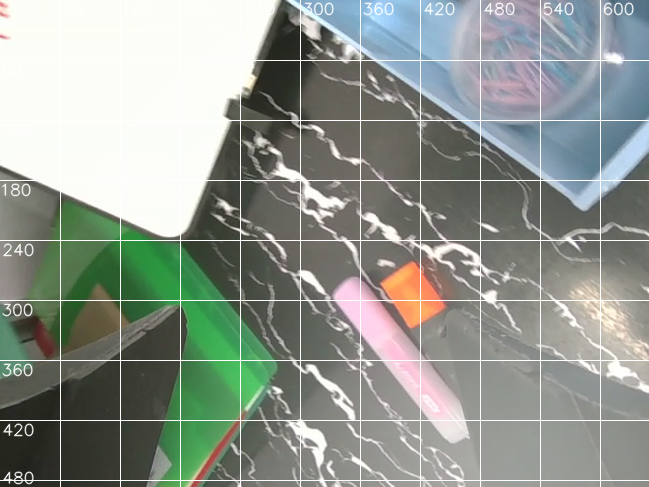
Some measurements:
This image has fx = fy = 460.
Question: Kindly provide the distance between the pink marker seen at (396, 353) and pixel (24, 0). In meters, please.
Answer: About 0.319 m

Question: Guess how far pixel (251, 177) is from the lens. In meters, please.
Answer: About 0.354 m

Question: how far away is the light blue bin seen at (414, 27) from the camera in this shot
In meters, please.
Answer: About 0.257 m

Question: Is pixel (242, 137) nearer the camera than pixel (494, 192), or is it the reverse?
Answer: Pixel (494, 192)

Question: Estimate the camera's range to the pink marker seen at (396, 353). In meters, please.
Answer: About 0.282 m

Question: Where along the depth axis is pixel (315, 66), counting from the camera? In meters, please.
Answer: About 0.304 m

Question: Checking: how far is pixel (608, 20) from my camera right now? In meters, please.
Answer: About 0.168 m

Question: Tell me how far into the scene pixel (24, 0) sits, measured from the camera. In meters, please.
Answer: About 0.286 m

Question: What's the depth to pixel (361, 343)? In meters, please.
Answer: About 0.317 m

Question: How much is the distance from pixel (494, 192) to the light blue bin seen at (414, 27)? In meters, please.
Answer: About 0.102 m

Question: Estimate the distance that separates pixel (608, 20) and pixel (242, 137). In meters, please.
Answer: About 0.249 m

